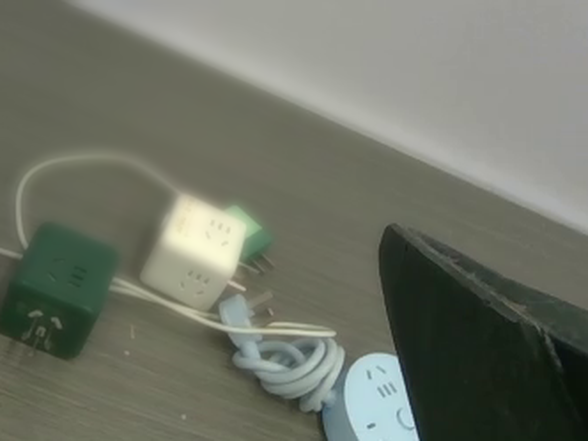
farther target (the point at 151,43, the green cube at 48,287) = the point at 151,43
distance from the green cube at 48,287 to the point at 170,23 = 43.7 cm
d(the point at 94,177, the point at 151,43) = 23.0 cm
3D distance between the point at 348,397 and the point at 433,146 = 42.6 cm
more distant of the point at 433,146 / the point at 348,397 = the point at 433,146
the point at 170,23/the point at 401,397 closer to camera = the point at 401,397
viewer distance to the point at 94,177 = 55.4 cm
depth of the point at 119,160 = 58.0 cm
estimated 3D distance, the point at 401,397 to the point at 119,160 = 28.9 cm
